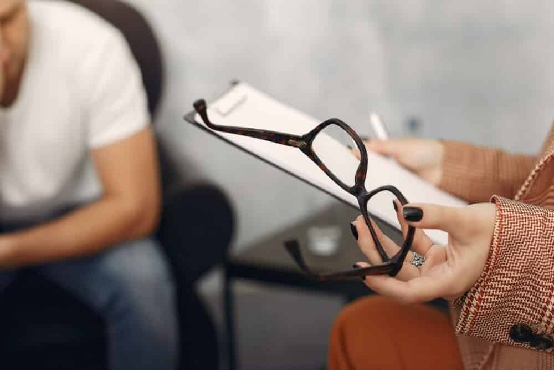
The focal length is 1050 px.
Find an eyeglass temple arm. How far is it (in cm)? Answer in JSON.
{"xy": [249, 131], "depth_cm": 82.5}
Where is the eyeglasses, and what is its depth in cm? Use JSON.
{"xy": [341, 179], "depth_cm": 85.1}
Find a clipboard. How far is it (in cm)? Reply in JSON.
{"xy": [302, 167], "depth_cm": 90.2}
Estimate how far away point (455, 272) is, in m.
0.775
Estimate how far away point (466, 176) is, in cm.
112.0
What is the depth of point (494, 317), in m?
0.806
